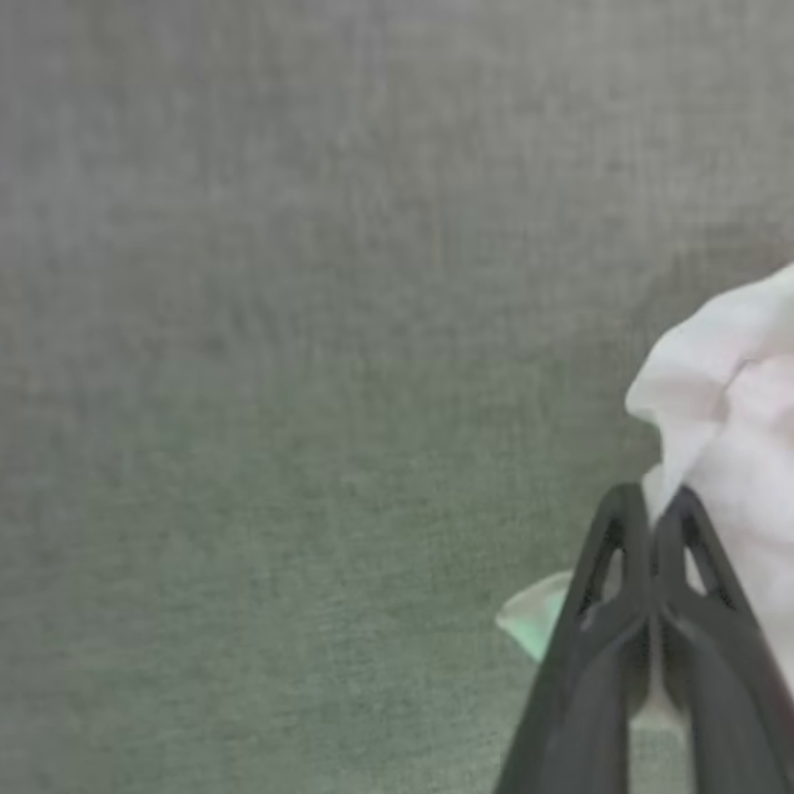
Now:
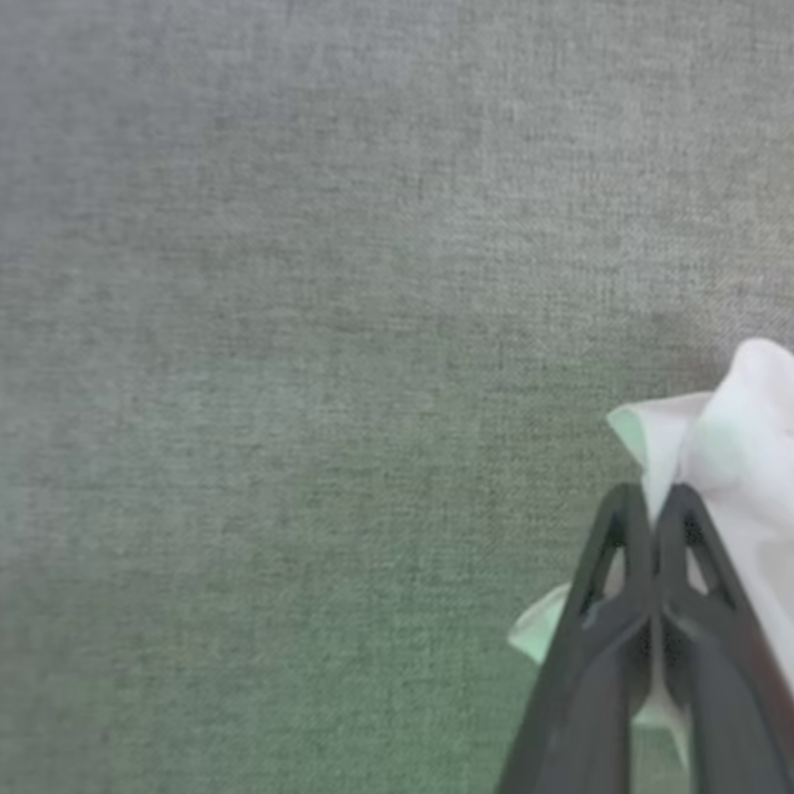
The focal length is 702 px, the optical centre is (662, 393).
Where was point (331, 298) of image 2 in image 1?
[209, 709]
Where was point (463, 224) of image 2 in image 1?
[327, 610]
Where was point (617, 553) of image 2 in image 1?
on the gripper
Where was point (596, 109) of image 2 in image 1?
[446, 457]
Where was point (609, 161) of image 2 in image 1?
[468, 512]
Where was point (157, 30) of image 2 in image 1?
out of view
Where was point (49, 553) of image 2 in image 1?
out of view
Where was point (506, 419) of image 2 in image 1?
[406, 780]
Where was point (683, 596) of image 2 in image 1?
on the gripper
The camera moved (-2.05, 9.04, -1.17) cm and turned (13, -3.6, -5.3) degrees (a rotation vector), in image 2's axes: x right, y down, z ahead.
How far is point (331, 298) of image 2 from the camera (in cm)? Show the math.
Same point in image 1: (209, 709)
Lens distortion: too large to triangulate
Depth by eye ≈ 12.1 cm
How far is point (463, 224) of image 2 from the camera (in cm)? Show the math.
Same point in image 1: (327, 610)
Lens distortion: small
Corrected for the turn = (327, 610) rotated by (-13, 3.6, 5.3) degrees = (323, 757)
Parallax in y = 757 - 224 = 533 px
Pixels from centre = 757 - 393 = 364 px
Depth = (focal length × move down - pixels from centre × move ahead) / parallax = (702 × 9.04 - 364 × (-1.17)) / 533 = (6346.08 - (-425.88)) / 533 = 6771.96 / 533 = 12.7 cm
